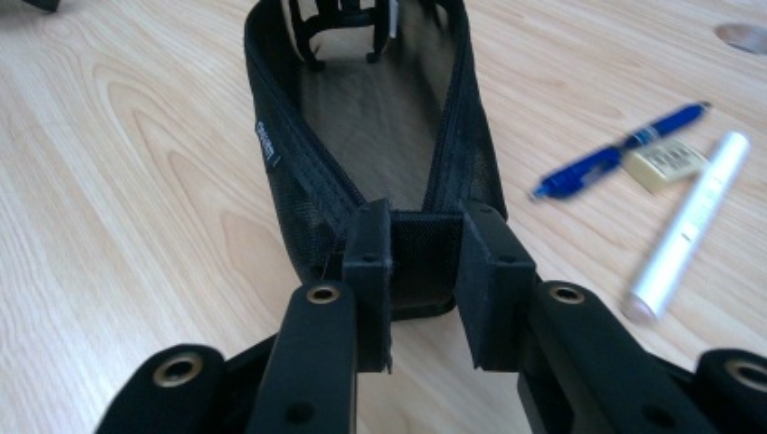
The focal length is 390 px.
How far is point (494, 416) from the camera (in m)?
0.14
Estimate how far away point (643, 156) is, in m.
0.21
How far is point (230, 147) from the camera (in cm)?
22.5
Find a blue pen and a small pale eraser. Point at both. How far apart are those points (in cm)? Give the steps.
Blue pen: pixel (579, 176), depth: about 20.3 cm
Small pale eraser: pixel (664, 161), depth: about 20.5 cm
Gap in the image plane: about 4.7 cm
Depth gap = 20.5 - 20.3 = 0.2 cm
Distance = sqrt(gap in the image plane^2 + depth gap^2) = sqrt(4.7^2 + 0.2^2) = 4.7 cm
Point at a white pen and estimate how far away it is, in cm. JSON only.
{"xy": [655, 283], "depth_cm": 16.5}
